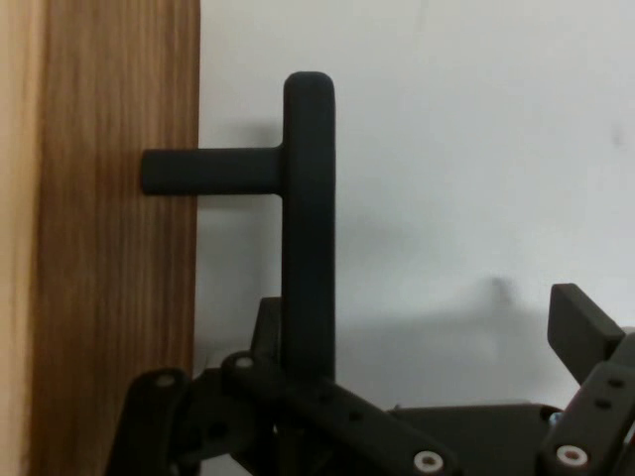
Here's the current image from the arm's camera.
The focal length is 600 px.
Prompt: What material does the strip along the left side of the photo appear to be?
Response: Brown wood

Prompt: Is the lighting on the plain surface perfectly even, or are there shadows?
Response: There are soft, blurry shadows on the surface.

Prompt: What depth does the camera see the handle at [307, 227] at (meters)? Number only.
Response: 0.147

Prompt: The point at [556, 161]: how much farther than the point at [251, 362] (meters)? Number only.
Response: 0.084

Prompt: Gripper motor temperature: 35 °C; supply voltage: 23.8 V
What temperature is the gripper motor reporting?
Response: The gripper motor is reporting 35 °C.

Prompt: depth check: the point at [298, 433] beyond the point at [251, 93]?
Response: no

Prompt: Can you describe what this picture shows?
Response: A black robotic gripper is next to a dark T-shaped bar, with a plain whitish surface behind it and a wooden strip on the left.

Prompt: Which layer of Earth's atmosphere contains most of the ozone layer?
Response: The stratosphere

